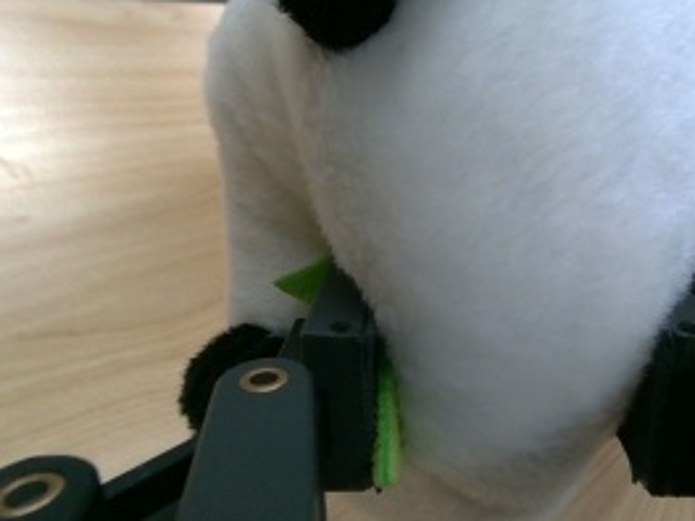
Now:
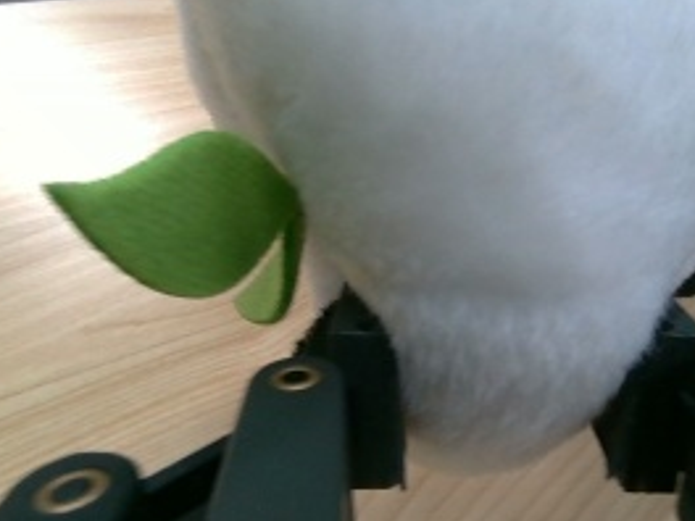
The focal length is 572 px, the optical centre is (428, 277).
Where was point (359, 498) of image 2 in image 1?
hidden
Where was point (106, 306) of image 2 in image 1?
[41, 315]
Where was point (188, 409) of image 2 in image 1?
[117, 418]
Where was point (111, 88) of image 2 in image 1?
[53, 94]
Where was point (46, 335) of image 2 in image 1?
out of view
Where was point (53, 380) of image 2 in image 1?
out of view
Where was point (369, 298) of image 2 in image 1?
on the gripper
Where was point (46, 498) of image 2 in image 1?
on the gripper
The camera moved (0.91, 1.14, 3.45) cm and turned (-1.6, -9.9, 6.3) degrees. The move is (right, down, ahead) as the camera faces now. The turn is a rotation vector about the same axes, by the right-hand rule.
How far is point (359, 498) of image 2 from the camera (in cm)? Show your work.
Same point in image 1: hidden, so can't triangulate
Depth by eye ≈ 17.3 cm
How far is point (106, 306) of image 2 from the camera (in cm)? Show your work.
Same point in image 1: (41, 315)
Lens distortion: small
Corrected for the turn = (41, 315) rotated by (1.6, 9.9, -6.3) degrees = (177, 329)
Shift in x = 177 - 106 = 71 px
Pixels from centre = 177 - 428 = -251 px
Depth = (focal length × move right - pixels from centre × move ahead) / shift = (572 × 0.91 - (-251) × 3.45) / 71 = (520.52 - (-865.95)) / 71 = 1386.47 / 71 = 19.5 cm
